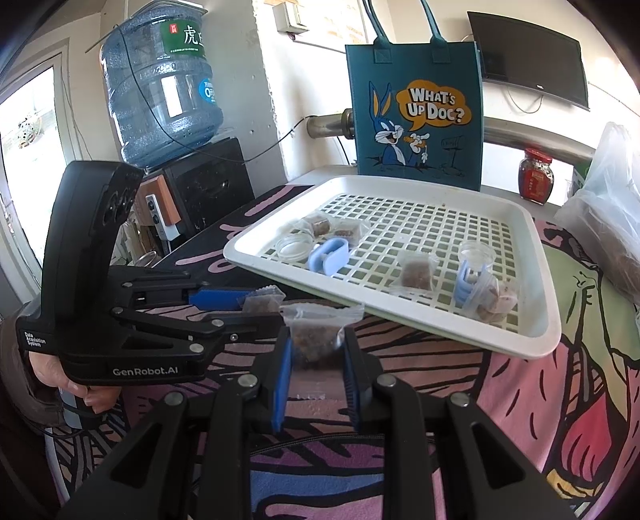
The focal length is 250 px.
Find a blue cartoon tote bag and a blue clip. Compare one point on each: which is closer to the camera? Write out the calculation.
Blue cartoon tote bag: at (416, 96), depth: about 33.8 cm
Blue clip: at (330, 257), depth: about 21.3 cm
Comparison: 21.3 < 33.8
Closer: blue clip
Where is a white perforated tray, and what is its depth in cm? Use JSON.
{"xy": [412, 215], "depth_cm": 29.5}
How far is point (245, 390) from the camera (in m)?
0.071
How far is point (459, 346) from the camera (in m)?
0.153
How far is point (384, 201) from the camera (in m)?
0.341
